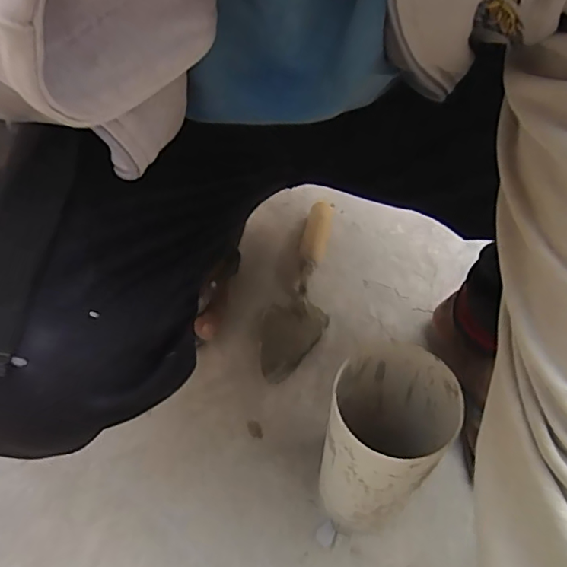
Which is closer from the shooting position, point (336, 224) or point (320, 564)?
point (320, 564)

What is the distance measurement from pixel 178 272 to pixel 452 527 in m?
0.392

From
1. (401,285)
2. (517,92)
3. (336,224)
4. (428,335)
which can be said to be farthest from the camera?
(336,224)

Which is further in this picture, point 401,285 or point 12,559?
point 401,285

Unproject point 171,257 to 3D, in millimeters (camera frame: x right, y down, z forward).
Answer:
(-69, -16, 325)

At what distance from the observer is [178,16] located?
196mm

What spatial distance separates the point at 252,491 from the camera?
1.796ft

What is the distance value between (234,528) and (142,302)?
33.1 cm

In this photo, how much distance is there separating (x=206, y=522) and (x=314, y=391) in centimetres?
18.4

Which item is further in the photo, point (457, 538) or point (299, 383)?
point (299, 383)

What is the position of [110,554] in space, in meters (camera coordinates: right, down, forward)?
(-0.170, 0.267, 0.515)

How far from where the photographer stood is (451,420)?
1.268 ft

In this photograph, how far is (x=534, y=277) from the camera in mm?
209

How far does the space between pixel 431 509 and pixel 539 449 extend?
347 millimetres

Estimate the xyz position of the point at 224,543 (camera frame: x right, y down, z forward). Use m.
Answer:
(-0.059, 0.258, 0.516)

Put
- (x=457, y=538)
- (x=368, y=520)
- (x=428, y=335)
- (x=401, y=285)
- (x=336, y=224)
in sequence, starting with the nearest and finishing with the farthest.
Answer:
(x=368, y=520), (x=457, y=538), (x=428, y=335), (x=401, y=285), (x=336, y=224)

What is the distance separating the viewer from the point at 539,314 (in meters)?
0.209

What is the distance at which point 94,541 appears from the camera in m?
0.523

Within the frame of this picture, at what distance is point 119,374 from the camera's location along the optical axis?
27.2cm

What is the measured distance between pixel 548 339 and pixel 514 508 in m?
0.090

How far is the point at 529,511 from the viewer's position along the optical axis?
0.233m

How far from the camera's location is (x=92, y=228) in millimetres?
288
